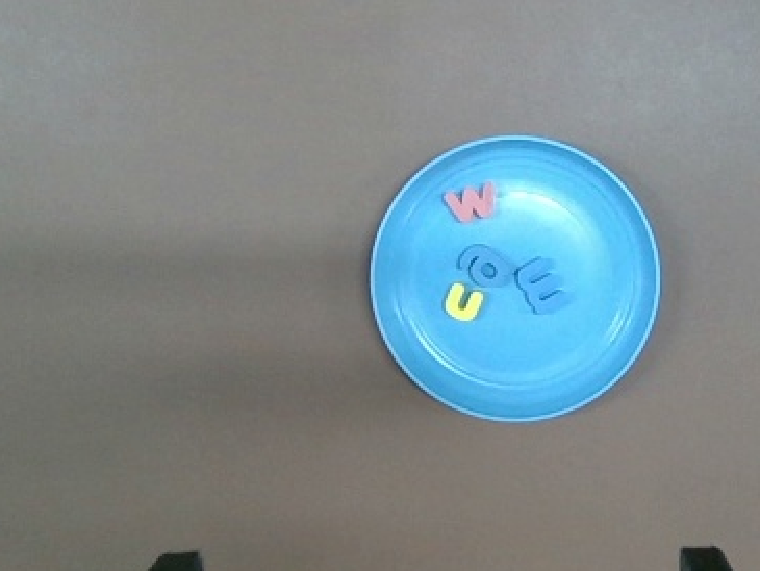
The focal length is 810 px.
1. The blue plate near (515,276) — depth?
57.0 centimetres
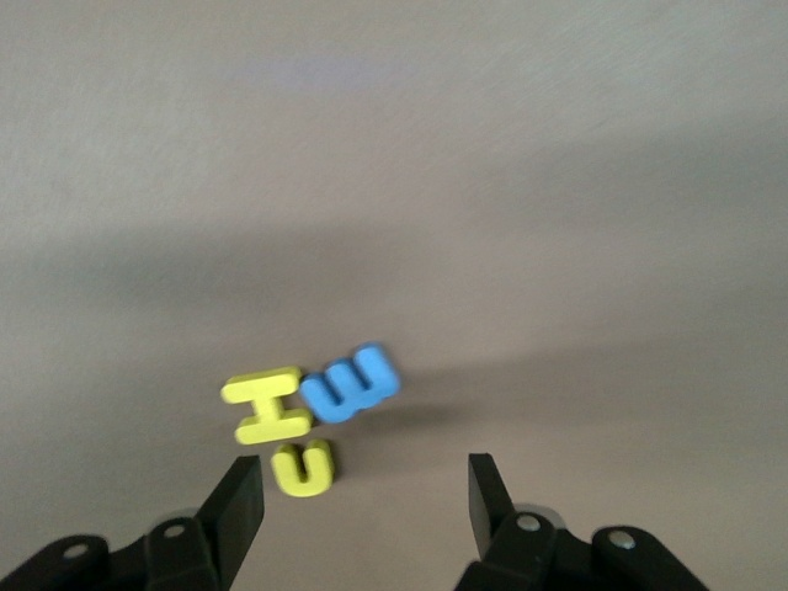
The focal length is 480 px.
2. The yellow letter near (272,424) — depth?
20.2 centimetres
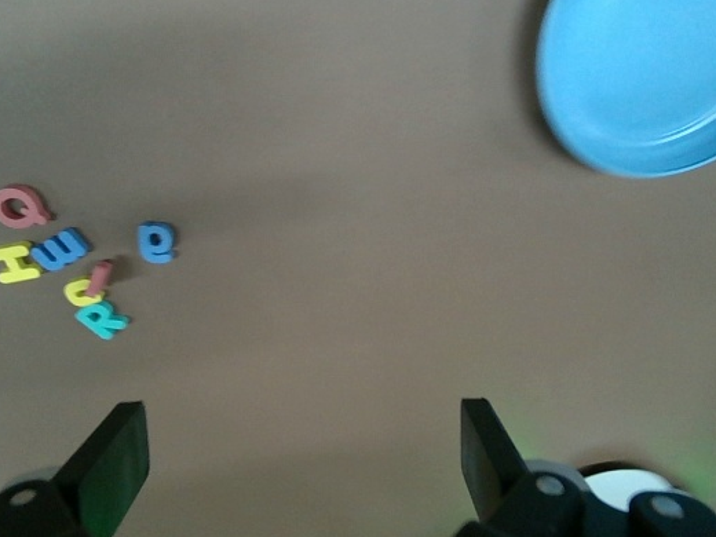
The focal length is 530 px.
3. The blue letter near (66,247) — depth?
39.9 centimetres
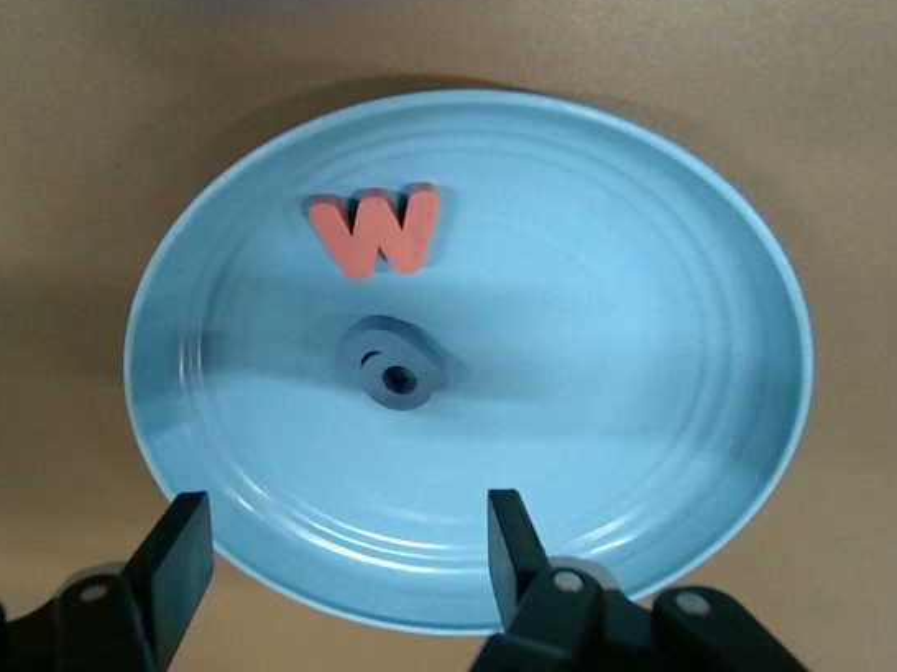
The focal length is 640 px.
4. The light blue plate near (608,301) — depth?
19.0 centimetres
